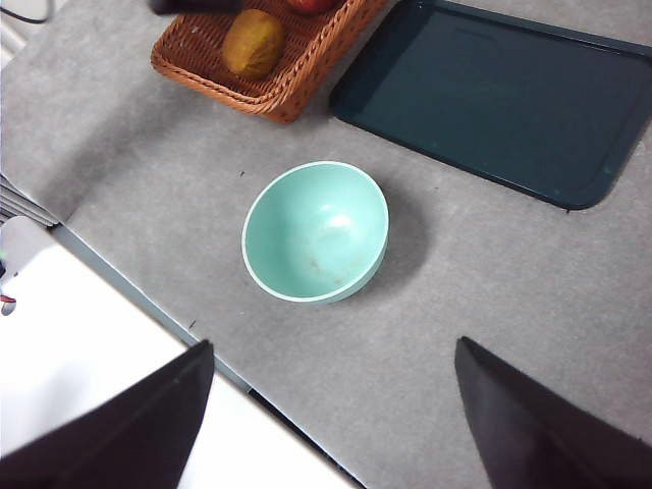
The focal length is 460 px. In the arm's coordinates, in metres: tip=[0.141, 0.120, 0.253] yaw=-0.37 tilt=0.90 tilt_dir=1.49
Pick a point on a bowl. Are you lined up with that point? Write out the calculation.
Bowl: at (316, 231)
Spot straight below the gripper: (444, 434)
Offset right in the image ≈ -0.096 m
Offset up in the image ≈ 0.171 m
Image right, in the arm's axes = (cos(yaw), sin(yaw)) = (cos(-0.37), sin(-0.37)) = (0.932, -0.362)
Image up, in the arm's axes = (-sin(yaw), cos(yaw)) = (0.362, 0.932)
Move = offset right · image right + offset up · image up = -0.096 · (0.932, -0.362) + 0.171 · (0.362, 0.932) = (-0.028, 0.194) m
Target = tip + move = (0.141, 0.120) + (-0.028, 0.194) = (0.113, 0.314) m
Length of the move = √((-0.028)² + 0.194²) = 0.196 m
Lined up (within 0.02 m)? 0.196 ≥ 0.02, so no
